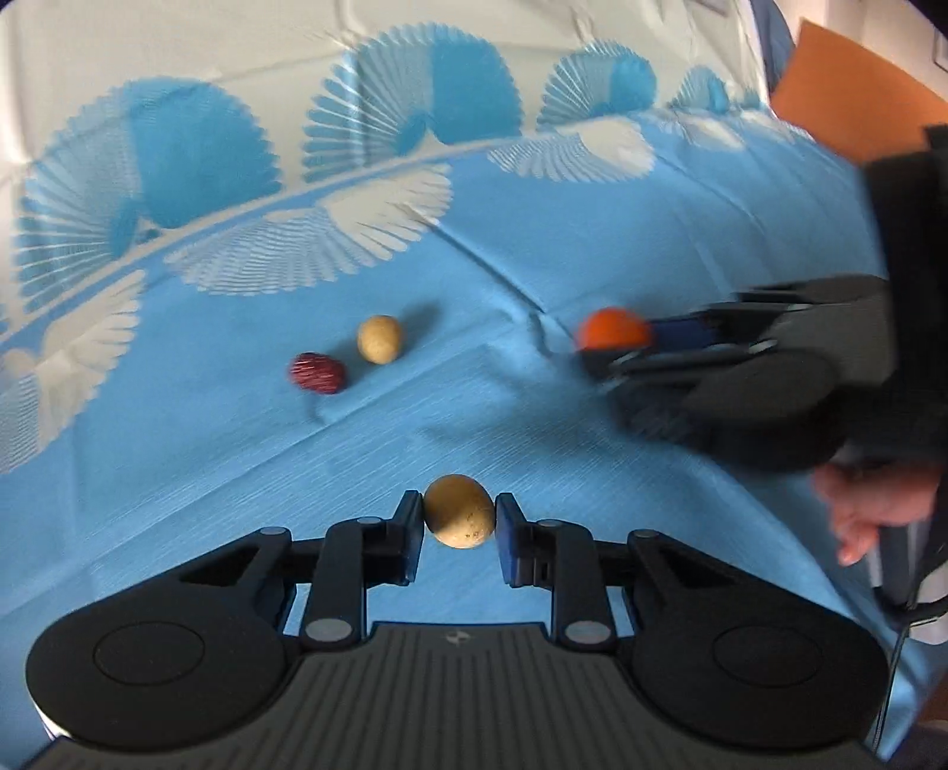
A hand reaching in from which edge of the photo is less likely to knock the blue fan-print cloth seen at (x=159, y=434), left or right?
=> right
If the camera were focused on the dark red fruit seen at (x=317, y=372), would switching to the small golden-brown fruit seen at (x=459, y=509) mean focusing nearer?
=> yes
If you had to point to where the dark red fruit seen at (x=317, y=372) is, would you point left or right of centre?
=> left
In top-left-origin pixel coordinates, would checking whether the y of the small golden-brown fruit seen at (x=459, y=509) is below the y of the dark red fruit seen at (x=317, y=372) numerically return true?
=> no
